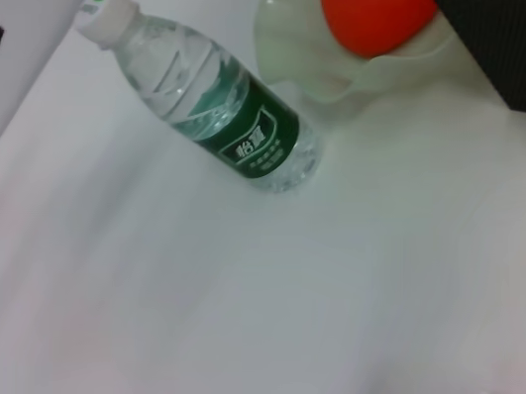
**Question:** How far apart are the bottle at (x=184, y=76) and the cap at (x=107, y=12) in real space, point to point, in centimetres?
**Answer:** Estimated: 5.4 cm.

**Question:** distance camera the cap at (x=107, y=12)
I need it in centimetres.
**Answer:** Its depth is about 31.9 cm.

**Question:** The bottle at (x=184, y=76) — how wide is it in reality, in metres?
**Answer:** That'd be about 0.056 m.

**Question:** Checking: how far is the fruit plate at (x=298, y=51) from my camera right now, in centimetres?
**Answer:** 45.2 cm, roughly.

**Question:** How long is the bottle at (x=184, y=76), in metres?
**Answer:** close to 0.182 m

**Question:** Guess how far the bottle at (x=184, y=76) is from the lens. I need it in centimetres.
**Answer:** The depth is 34.9 cm.

